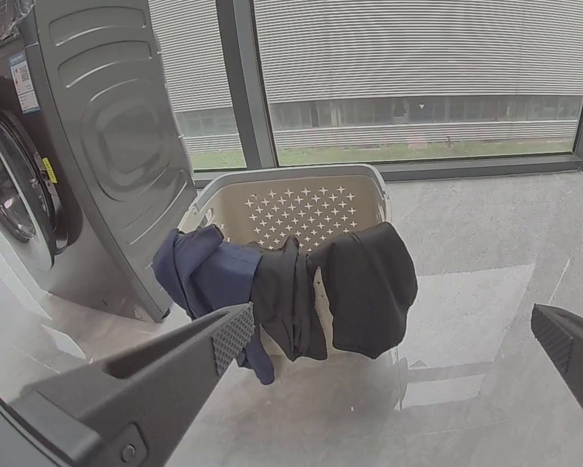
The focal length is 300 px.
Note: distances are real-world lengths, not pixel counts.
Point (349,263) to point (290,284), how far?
98 mm
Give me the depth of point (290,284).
472 mm
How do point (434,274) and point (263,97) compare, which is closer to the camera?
point (434,274)
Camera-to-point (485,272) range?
725 mm
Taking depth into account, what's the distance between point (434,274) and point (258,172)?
534 mm
